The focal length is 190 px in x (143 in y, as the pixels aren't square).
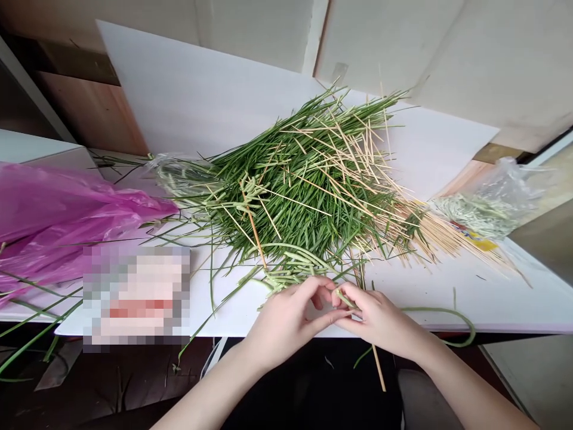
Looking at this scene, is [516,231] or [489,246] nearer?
[489,246]

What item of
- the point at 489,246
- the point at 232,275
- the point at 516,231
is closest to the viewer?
the point at 232,275

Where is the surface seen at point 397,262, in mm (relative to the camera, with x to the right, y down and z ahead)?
(264, 151, 411)

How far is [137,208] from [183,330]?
1.013 feet

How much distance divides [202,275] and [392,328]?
299mm

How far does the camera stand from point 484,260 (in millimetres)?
441

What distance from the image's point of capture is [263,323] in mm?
216

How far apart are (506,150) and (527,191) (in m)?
0.302

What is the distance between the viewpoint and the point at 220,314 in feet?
0.950

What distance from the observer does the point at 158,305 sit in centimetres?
33.2

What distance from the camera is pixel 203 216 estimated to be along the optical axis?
44.9cm

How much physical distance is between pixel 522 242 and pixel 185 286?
103.6cm

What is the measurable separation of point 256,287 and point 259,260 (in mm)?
65

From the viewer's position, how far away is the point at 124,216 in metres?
0.401

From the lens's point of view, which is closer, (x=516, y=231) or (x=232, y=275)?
(x=232, y=275)

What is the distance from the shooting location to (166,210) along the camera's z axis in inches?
19.18

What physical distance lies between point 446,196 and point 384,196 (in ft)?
1.472

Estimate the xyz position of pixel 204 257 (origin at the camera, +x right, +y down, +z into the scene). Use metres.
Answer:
(-0.145, 0.103, 0.374)

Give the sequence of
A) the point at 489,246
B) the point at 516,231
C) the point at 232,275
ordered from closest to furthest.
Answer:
the point at 232,275 → the point at 489,246 → the point at 516,231

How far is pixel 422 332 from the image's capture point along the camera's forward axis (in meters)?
0.197

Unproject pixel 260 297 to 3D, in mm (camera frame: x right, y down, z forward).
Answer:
(-40, 179, 315)

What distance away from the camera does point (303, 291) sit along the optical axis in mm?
218
